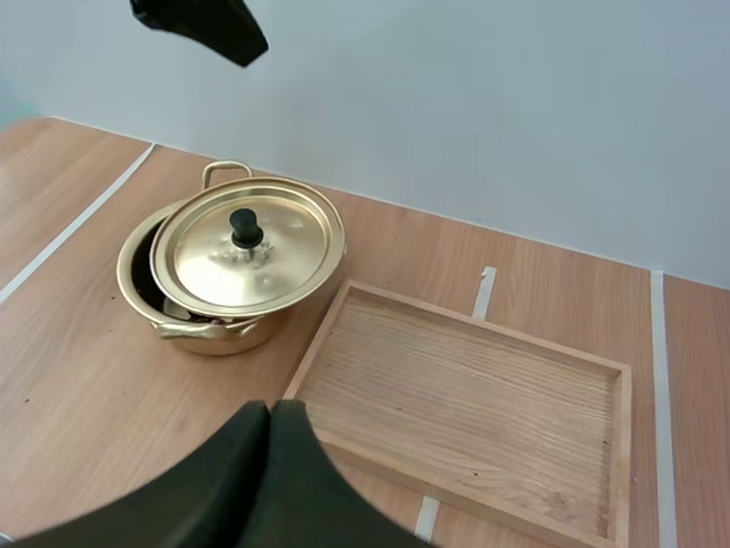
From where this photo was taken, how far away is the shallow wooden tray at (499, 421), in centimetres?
Estimated at 42cm.
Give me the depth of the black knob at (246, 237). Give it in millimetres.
Its depth is about 445mm.
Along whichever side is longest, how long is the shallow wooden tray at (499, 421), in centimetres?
My estimate is 26cm.
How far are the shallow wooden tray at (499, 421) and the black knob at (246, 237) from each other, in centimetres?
~26cm
